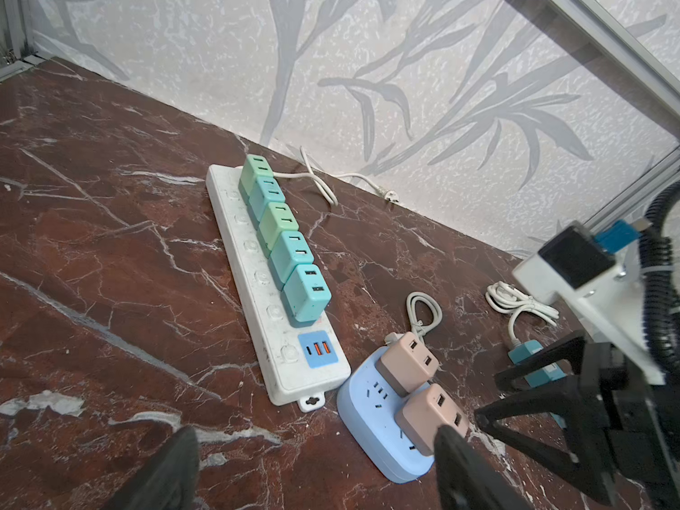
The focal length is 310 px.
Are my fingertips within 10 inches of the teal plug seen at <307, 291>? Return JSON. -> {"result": true}
